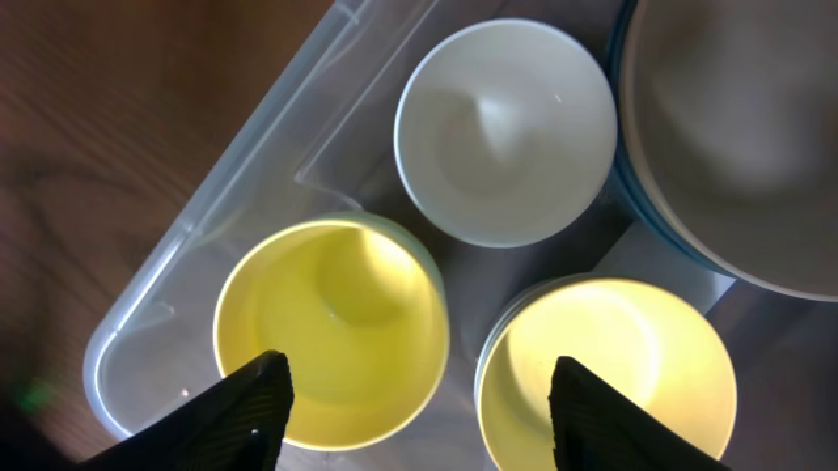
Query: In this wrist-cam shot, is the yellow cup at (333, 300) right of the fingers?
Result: No.
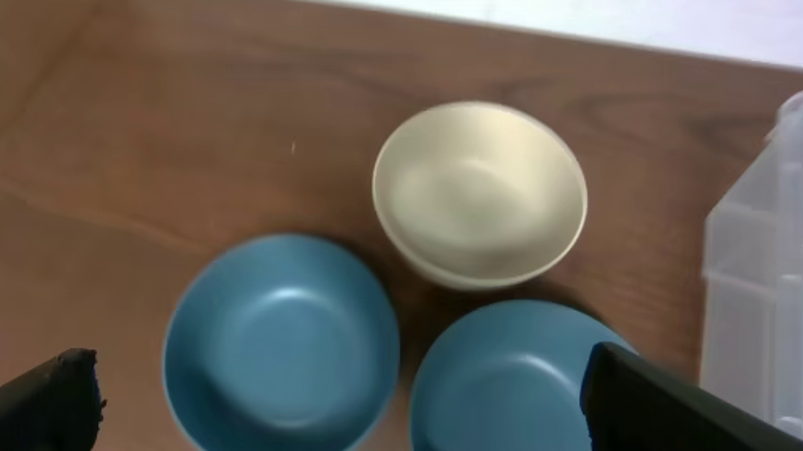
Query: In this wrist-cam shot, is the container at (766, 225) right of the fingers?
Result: Yes.
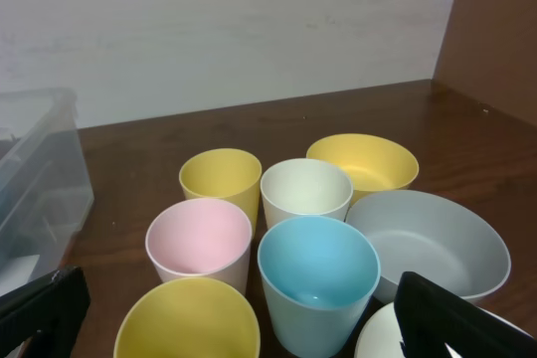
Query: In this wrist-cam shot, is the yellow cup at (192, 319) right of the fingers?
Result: No.
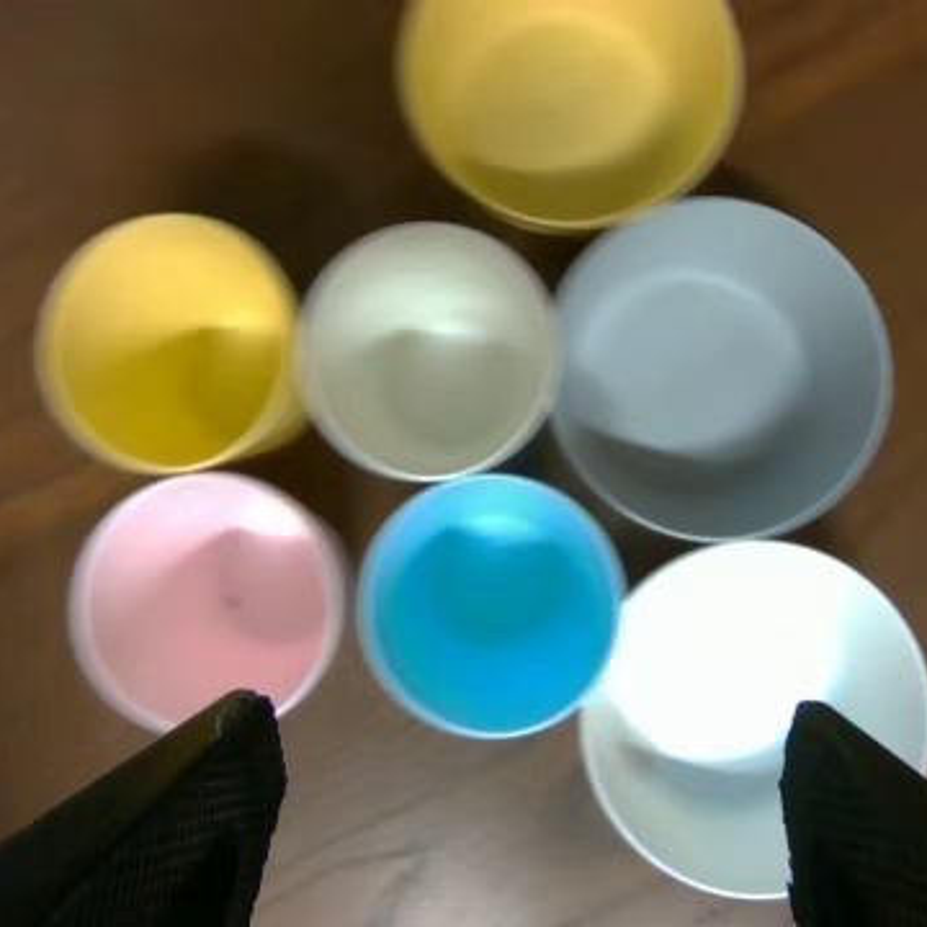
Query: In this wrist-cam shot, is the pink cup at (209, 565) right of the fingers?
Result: No.
